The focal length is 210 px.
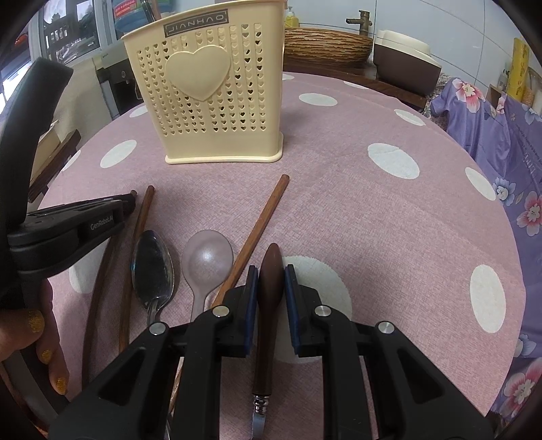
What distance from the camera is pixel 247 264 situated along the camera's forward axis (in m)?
0.136

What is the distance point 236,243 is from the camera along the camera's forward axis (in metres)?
0.146

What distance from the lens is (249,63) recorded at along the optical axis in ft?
0.408

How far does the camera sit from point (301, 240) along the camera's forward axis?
0.146 metres

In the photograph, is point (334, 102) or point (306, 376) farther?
point (334, 102)

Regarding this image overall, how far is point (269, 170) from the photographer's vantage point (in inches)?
7.67

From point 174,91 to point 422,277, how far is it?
252 mm

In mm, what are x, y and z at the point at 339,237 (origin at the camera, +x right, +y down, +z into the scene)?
(51, 13, 147)

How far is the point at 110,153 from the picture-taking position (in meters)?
0.248

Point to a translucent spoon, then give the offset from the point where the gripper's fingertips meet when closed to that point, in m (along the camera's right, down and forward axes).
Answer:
[207,262], offset (-0.040, -0.009, -0.006)

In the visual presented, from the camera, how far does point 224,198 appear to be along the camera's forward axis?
174 millimetres

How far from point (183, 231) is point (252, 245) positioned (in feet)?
0.192

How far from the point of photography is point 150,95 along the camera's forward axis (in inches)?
5.68

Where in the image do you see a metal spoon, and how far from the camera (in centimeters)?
(152, 267), 12.1 centimeters

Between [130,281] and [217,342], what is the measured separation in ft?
0.347

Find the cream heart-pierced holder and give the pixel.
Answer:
[210,98]

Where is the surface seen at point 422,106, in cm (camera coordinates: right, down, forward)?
(48.1, -35.8, 45.3)

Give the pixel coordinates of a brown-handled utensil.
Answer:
(270, 291)

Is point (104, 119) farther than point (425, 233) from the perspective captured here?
Yes

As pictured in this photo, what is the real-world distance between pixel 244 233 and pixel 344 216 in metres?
0.079

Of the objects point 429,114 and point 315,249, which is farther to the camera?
point 429,114
